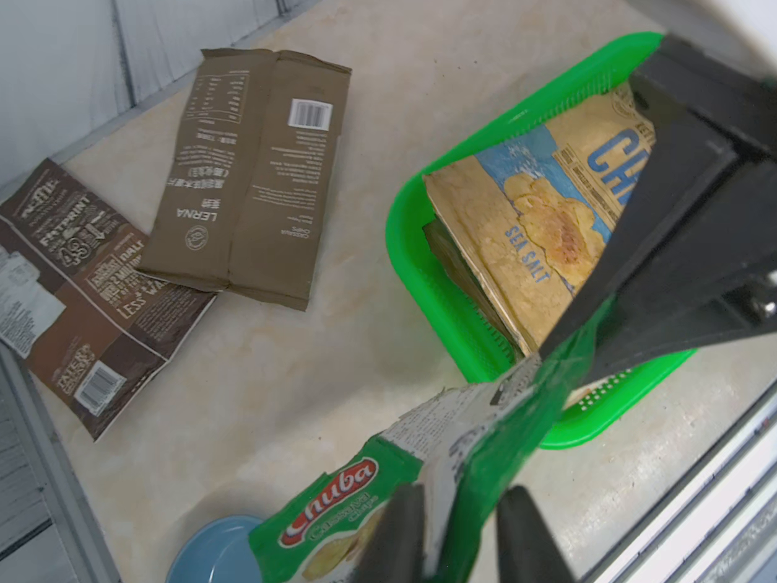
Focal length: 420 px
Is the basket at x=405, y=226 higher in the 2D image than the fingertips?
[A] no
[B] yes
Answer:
B
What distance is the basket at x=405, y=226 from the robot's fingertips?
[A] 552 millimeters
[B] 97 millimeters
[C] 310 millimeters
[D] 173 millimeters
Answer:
C
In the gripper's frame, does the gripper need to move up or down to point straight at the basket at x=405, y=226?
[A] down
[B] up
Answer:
A
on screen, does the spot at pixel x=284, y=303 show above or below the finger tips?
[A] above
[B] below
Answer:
A
